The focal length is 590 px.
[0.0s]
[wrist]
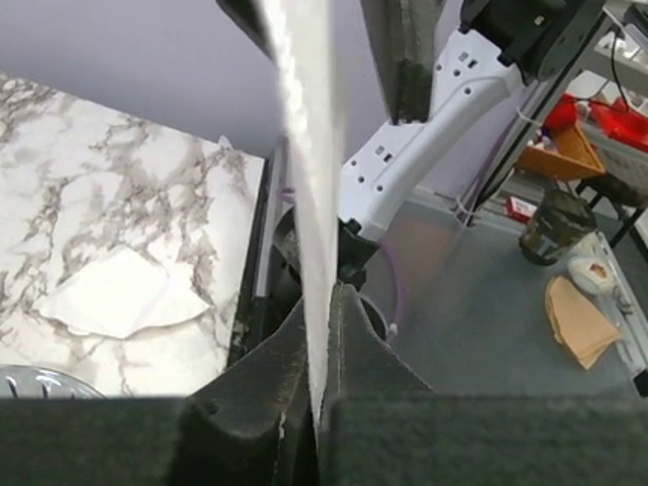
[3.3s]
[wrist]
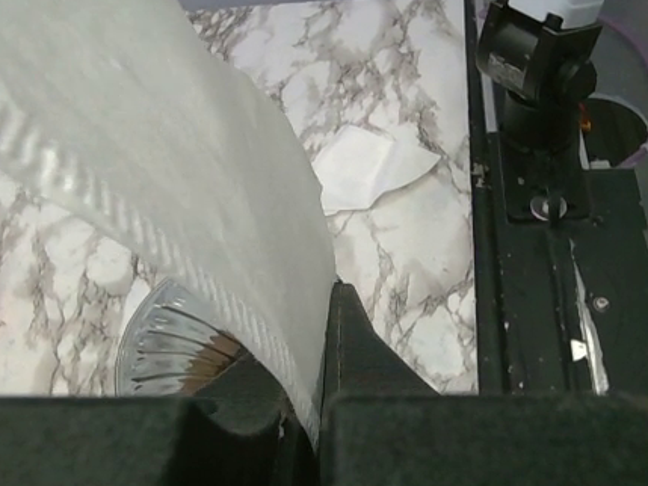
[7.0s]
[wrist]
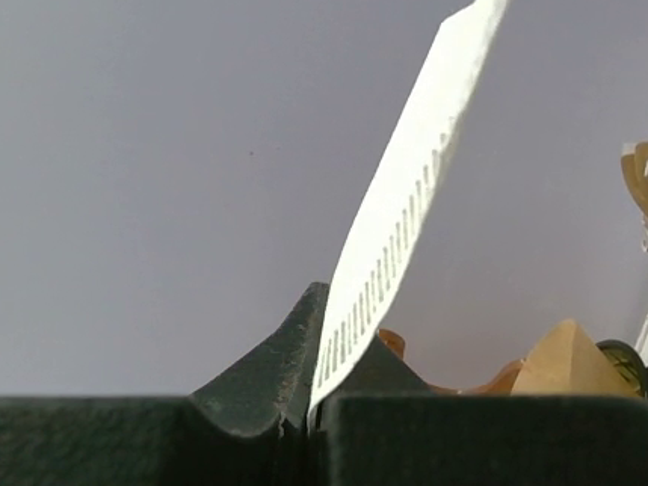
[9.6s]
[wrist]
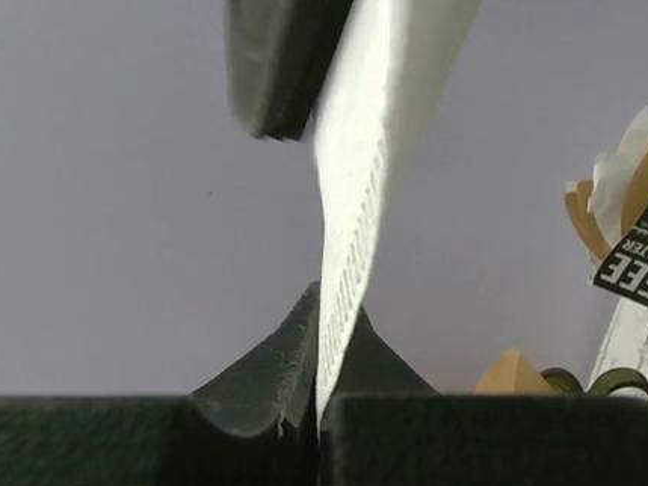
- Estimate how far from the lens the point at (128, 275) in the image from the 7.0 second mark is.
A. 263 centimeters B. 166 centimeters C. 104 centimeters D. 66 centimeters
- D
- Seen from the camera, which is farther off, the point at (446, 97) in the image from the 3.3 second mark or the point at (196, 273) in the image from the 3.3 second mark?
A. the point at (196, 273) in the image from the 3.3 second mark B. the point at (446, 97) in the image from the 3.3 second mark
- B
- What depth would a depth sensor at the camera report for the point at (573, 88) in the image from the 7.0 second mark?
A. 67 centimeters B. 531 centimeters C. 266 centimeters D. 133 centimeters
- A
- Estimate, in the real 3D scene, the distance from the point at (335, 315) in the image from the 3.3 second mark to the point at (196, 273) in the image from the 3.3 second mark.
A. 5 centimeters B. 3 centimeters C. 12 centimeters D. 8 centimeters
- A
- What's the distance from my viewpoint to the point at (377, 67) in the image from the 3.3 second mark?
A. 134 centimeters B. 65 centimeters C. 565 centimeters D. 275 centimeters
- B
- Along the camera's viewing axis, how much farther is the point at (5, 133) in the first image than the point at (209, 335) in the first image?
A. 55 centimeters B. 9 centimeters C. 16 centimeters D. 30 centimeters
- B
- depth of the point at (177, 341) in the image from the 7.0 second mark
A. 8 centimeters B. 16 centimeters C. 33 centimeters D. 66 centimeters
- D
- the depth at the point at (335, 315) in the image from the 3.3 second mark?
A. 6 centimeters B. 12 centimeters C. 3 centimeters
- B
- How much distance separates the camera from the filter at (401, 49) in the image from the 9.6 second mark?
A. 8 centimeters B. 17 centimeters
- A
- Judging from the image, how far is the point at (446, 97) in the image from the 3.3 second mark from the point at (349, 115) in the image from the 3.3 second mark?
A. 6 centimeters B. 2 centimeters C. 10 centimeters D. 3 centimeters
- C
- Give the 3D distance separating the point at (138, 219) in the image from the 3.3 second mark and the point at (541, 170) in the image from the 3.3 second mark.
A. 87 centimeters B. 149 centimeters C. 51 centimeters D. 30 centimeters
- C
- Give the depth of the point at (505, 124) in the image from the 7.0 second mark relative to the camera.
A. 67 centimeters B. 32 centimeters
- A
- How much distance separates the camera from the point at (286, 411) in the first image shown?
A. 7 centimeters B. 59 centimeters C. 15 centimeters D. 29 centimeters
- A
